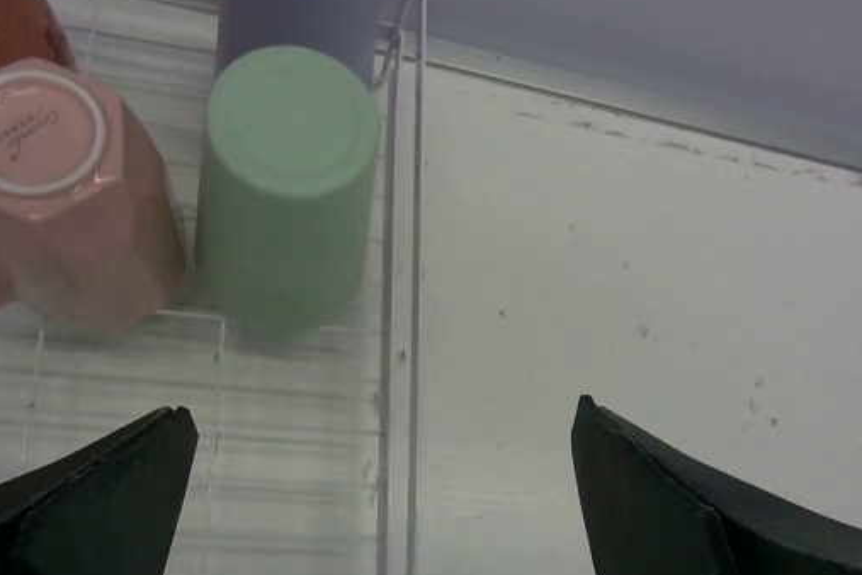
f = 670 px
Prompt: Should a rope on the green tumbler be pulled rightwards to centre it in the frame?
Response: yes

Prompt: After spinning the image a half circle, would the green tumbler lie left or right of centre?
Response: right

